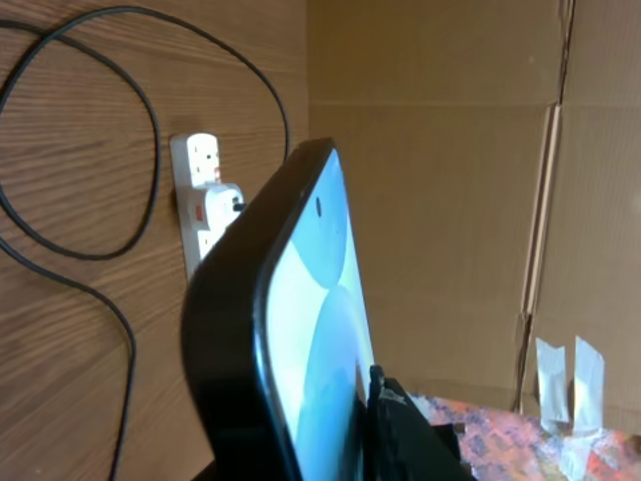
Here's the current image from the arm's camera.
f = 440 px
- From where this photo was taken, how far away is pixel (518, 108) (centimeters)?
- 73.1 cm
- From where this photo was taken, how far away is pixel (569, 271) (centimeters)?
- 77.1 cm
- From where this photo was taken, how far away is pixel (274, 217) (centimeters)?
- 6.6 cm
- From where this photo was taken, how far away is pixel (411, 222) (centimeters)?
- 85.3 cm
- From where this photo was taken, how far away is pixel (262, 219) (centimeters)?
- 6.6 cm
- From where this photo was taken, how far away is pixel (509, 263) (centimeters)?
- 80.6 cm
